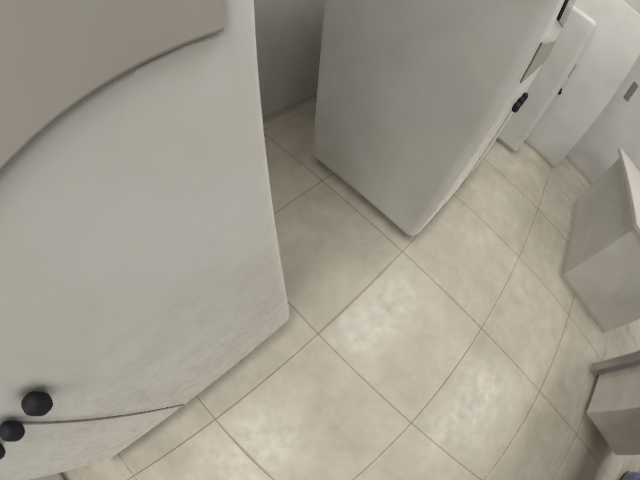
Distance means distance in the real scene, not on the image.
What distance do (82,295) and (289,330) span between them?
3.226ft

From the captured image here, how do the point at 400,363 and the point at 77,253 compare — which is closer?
the point at 77,253

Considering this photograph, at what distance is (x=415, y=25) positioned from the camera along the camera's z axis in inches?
24.17

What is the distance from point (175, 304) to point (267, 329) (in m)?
0.622

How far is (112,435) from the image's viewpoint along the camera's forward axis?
504mm

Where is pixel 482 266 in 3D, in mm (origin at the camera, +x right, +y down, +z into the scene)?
(927, 151, 1326)

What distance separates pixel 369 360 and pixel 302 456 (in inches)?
20.44

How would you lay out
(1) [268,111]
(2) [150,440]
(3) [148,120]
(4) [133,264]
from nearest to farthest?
(3) [148,120]
(4) [133,264]
(2) [150,440]
(1) [268,111]

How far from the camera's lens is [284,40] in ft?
4.347

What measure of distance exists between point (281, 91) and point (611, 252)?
2.429m

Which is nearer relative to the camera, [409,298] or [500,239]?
[409,298]

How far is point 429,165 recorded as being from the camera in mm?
966

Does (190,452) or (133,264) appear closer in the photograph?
(133,264)

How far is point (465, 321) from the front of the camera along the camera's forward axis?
1.173 meters

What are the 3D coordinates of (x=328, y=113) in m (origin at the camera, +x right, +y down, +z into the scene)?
(0.042, -0.622, 1.214)

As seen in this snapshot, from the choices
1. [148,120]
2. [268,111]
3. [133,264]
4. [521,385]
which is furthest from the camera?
[268,111]

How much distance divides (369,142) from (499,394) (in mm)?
1422

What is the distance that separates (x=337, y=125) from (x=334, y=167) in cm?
29.0

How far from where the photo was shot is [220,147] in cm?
22.8

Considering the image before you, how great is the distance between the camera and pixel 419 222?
122.5cm

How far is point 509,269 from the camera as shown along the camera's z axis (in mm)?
1329

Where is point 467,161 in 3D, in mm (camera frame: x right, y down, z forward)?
(537, -286, 842)

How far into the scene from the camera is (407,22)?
624 mm
